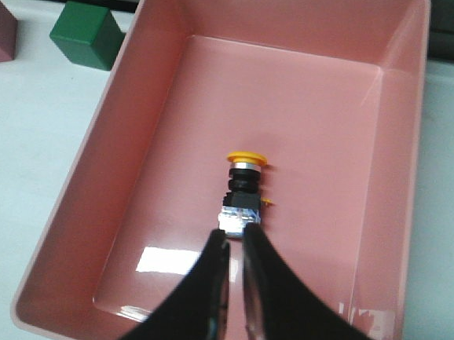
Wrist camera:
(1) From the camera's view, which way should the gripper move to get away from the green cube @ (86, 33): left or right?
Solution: right
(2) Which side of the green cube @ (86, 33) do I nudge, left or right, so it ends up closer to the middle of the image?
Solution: left
